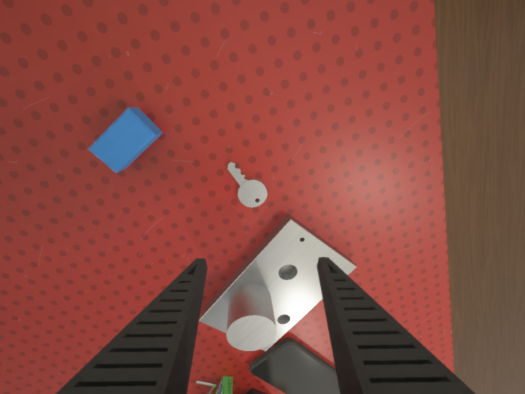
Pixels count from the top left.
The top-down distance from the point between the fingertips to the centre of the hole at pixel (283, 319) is 13.2 cm.
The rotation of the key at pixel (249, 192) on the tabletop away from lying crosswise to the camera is 38°.
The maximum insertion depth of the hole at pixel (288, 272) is 0.9 cm.
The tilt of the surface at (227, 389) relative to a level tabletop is 90°.
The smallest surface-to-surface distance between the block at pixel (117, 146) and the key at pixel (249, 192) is 5.4 cm.
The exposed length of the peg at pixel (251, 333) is 3.5 cm.
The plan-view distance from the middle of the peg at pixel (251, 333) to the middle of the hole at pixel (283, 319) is 4.6 cm.
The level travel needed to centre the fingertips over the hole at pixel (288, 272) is 7.4 cm.
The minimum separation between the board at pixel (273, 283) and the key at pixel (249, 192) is 2.6 cm.
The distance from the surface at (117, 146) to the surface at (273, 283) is 17.4 cm.
